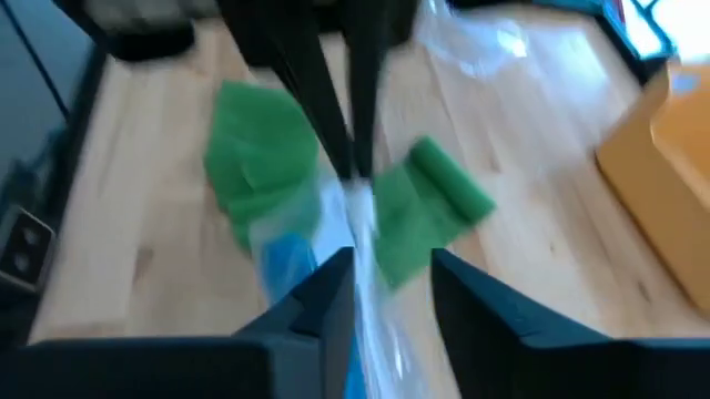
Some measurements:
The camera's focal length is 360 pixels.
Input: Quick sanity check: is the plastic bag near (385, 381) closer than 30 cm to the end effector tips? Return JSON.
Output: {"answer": true}
